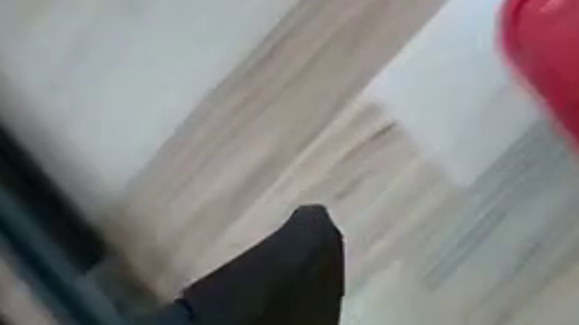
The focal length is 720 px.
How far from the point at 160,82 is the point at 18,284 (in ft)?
0.285

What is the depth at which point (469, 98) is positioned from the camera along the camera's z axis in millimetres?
220

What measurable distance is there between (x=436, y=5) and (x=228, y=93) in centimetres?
7.9

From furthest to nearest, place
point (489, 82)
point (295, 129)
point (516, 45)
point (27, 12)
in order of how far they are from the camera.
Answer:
point (27, 12) → point (295, 129) → point (489, 82) → point (516, 45)

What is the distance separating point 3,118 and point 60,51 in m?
0.031

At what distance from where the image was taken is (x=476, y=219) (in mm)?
225

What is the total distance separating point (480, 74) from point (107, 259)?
145 mm

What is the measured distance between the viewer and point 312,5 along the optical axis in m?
0.238

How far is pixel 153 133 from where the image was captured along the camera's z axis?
270 millimetres

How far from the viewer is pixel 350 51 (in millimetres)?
235

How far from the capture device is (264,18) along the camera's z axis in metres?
0.246

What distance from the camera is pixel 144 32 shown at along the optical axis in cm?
26.6

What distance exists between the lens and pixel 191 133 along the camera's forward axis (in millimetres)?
264

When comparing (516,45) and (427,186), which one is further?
(427,186)

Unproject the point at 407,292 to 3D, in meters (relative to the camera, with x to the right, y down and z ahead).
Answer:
(0.040, 0.043, 0.238)

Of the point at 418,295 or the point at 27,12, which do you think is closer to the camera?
the point at 418,295

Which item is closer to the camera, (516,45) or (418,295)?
(516,45)

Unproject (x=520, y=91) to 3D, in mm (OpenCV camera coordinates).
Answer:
(71, -22, 213)

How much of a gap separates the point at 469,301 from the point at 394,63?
0.268 ft

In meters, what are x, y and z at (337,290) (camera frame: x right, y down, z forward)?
(0.007, 0.018, 0.101)

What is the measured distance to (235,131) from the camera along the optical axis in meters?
0.256

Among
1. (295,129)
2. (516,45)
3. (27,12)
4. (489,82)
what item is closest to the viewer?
(516,45)

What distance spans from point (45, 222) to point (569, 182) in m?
0.173
